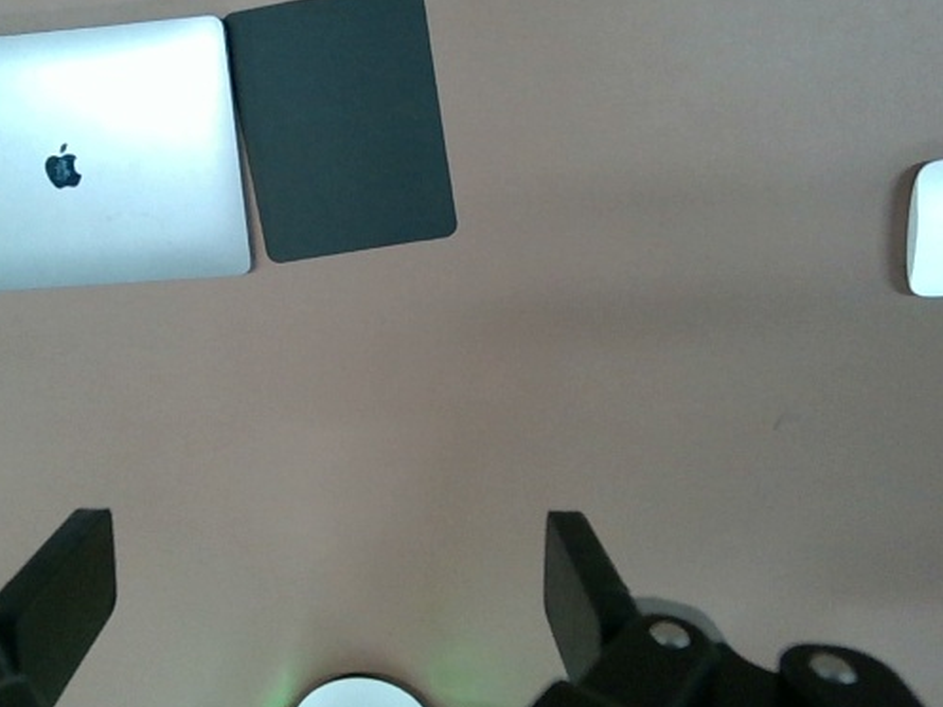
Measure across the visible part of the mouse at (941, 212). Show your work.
True span ≈ 11.2 cm
Opposite edges: (941, 160), (941, 296)
Span in the image = 296 - 160 = 136 px
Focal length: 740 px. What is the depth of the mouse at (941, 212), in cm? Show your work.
Distance from the camera = focal length * true span / span in the image = 740 * 11.2 / 136 = 60.9 cm
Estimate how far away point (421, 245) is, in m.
0.623
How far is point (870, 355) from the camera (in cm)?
62.7
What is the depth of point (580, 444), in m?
0.655
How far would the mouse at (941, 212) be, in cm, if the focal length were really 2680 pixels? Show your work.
Distance from the camera = focal length * true span / span in the image = 2680 * 11.2 / 136 = 220.7 cm
